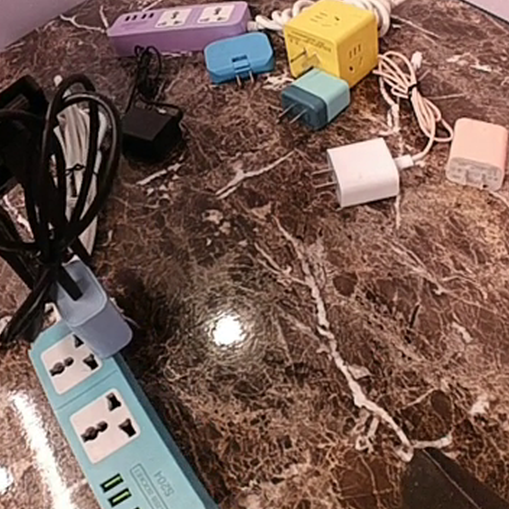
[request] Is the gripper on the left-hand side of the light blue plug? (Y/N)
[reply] N
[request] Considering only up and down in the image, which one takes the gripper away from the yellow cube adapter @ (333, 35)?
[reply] Down
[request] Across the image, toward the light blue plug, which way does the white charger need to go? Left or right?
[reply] Left
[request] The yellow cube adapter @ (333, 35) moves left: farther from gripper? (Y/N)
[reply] N
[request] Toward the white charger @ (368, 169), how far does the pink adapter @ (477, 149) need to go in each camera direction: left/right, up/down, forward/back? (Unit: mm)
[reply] Left 80 millimetres, down 15 millimetres, forward 16 millimetres
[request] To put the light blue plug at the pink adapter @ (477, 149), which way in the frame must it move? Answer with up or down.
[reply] Up
